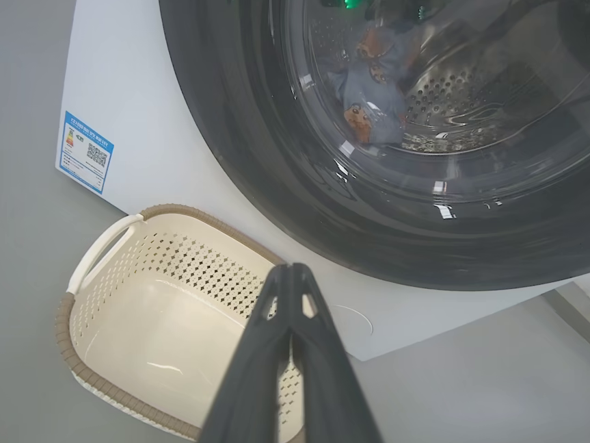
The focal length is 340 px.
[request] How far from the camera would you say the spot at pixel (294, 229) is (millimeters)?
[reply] roughly 376 millimeters
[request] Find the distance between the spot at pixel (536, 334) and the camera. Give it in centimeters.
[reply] roughly 103.5 centimeters
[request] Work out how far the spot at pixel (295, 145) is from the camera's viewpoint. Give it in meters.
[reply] roughly 0.318 meters
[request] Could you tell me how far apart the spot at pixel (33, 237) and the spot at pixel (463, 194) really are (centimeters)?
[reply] roughly 51.5 centimeters
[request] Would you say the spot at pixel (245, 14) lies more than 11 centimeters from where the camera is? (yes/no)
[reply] yes
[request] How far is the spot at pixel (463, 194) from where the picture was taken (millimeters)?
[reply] roughly 336 millimeters
